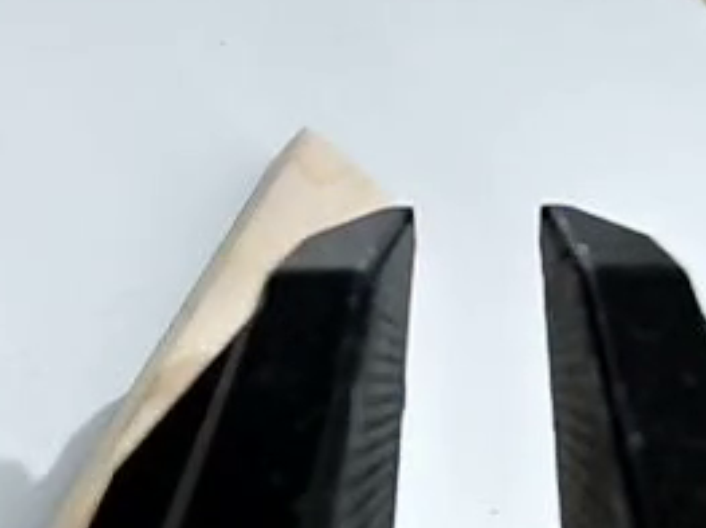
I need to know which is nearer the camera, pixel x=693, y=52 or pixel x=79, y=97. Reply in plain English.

Closer: pixel x=79, y=97

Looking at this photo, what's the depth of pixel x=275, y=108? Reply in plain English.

Pixel x=275, y=108 sits about 9 inches away.

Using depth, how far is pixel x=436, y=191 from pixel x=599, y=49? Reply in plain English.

Estimated: 4 inches.

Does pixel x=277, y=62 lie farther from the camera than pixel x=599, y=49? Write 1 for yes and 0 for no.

0

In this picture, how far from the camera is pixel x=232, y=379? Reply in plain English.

I'd say 3 inches.

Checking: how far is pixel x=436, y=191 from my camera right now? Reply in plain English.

Its depth is about 9 inches.

